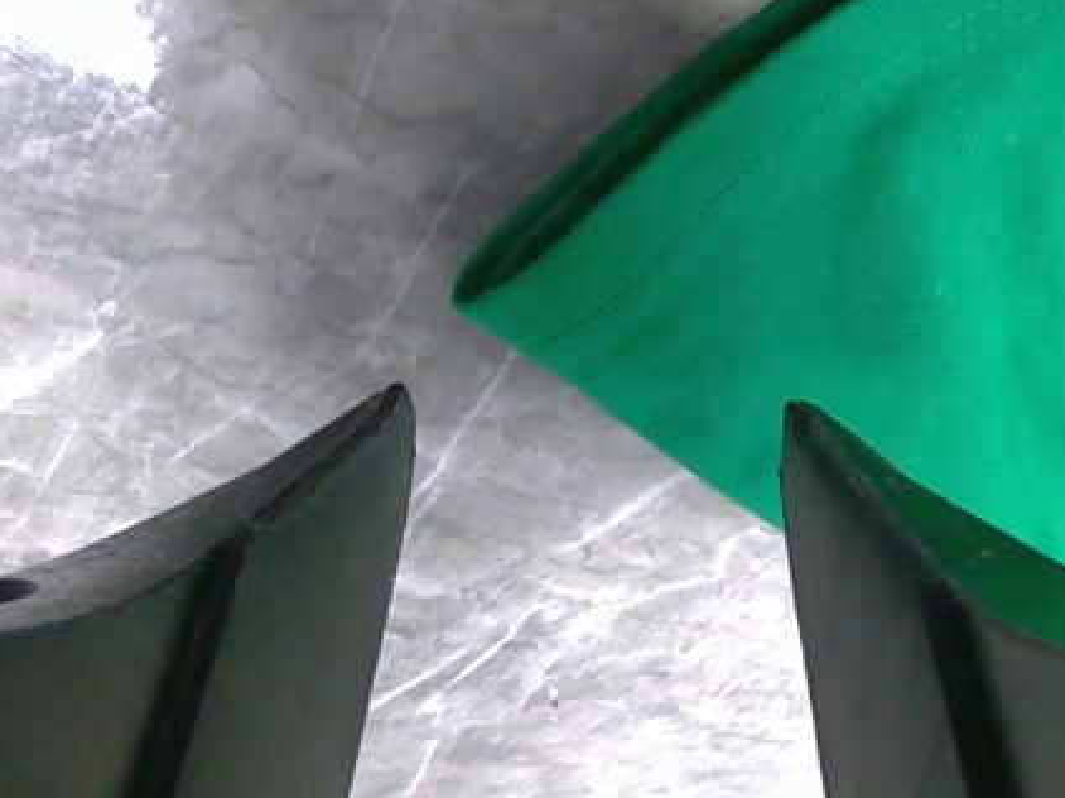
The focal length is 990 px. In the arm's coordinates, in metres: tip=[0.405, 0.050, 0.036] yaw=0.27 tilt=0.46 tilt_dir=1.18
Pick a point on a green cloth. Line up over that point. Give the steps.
Green cloth: at (1061, 193)
Going straight down, the gripper lands at: (562, 341)
Offset right in the image ≈ 0.092 m
Offset up in the image ≈ 0.018 m
Image right, in the arm's axes = (cos(yaw), sin(yaw)) = (cos(0.27), sin(0.27)) = (0.964, 0.267)
Image up, in the arm's axes = (-sin(yaw), cos(yaw)) = (-0.267, 0.964)
Move = offset right × image right + offset up × image up = 0.092 × (0.964, 0.267) + 0.018 × (-0.267, 0.964) = (0.084, 0.042) m
Goal = tip + move = (0.405, 0.050) + (0.084, 0.042) = (0.489, 0.092) m
Length of the move = √(0.084² + 0.042²) = 0.094 m
Already lined up (within 0.02 m)? 0.094 ≥ 0.02, so no
